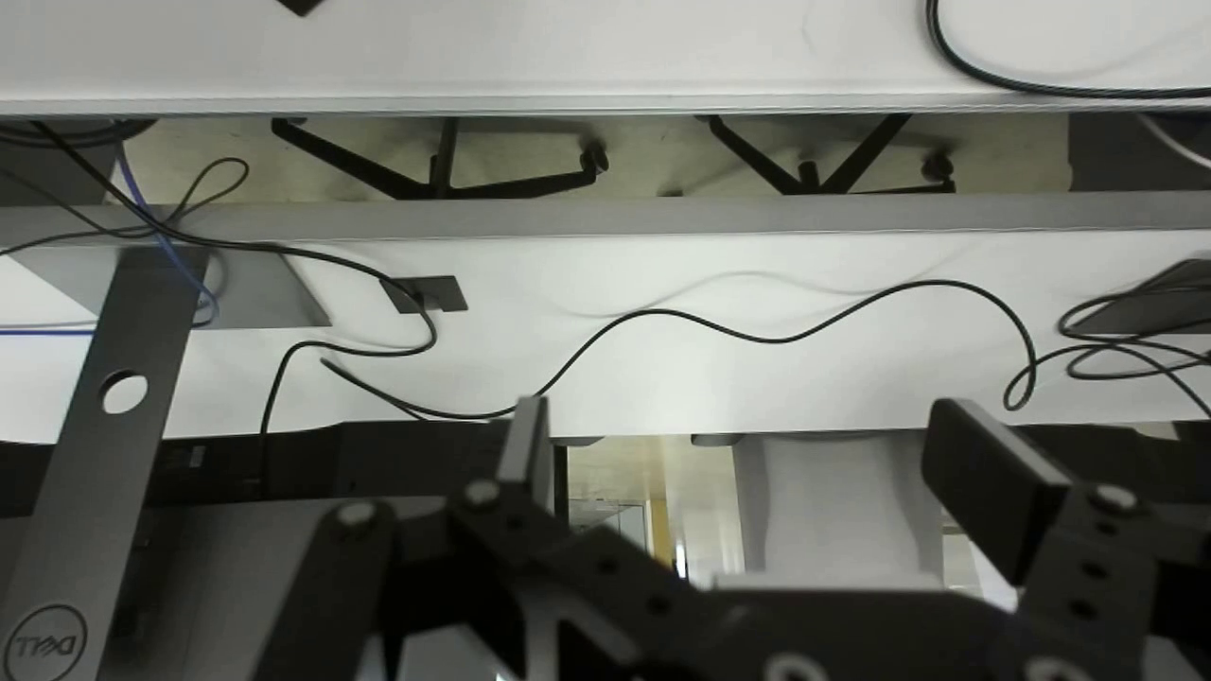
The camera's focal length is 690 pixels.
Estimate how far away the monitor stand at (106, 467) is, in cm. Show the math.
True size: about 8.4 cm
Opposite edges: (51, 453), (150, 479)
Size in pixels = sqrt((150 - 51)^2 + (479 - 453)^2) = 102 px
Distance from the camera = focal length * true size / size in pixels = 690 * 8.4 / 102 = 56.8 cm
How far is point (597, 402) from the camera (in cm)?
103.5
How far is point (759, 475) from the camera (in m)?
1.477
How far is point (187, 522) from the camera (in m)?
0.622
